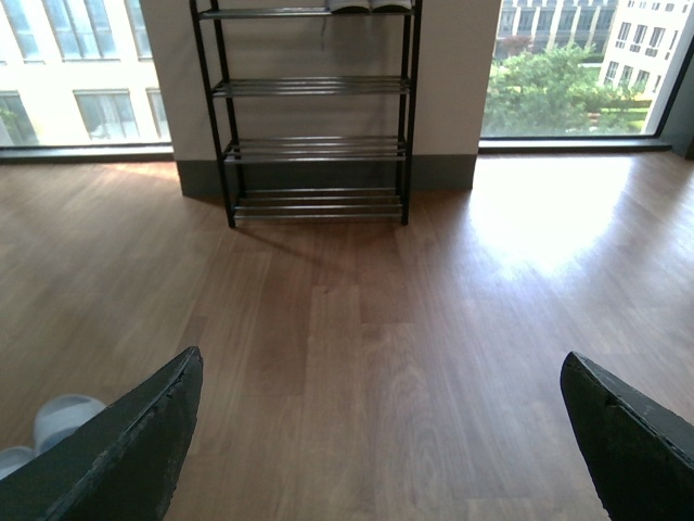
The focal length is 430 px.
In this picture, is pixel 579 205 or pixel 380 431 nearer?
pixel 380 431

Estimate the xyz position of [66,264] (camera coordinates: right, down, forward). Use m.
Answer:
(-0.707, -0.003, 1.078)

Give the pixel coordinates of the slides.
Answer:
(60,416)

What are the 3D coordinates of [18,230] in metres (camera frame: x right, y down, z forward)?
(-0.948, -0.101, 1.235)

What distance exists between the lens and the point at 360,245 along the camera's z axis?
1.166 m

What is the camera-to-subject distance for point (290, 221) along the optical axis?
4.225ft

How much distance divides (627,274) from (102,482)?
1.208 metres

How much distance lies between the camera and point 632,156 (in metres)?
1.782

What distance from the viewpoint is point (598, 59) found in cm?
158.1

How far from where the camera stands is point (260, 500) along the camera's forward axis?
587 mm

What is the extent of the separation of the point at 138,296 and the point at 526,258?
94.0cm

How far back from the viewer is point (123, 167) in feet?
5.571

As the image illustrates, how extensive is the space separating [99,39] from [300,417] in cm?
150.5

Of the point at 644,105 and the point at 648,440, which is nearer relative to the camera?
the point at 648,440

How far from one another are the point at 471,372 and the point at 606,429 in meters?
0.733

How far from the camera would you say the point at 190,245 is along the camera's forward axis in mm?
1160

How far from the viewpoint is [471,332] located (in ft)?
2.840

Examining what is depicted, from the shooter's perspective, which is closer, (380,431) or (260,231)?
(380,431)
